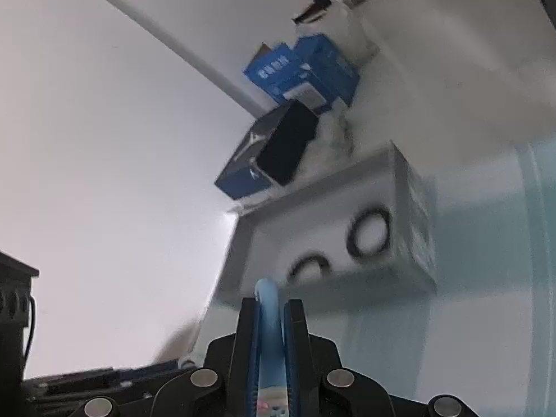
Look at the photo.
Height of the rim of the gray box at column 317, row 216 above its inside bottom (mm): 56
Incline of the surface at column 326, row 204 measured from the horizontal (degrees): 81
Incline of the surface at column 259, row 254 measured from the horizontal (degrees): 88
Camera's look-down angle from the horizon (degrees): 28
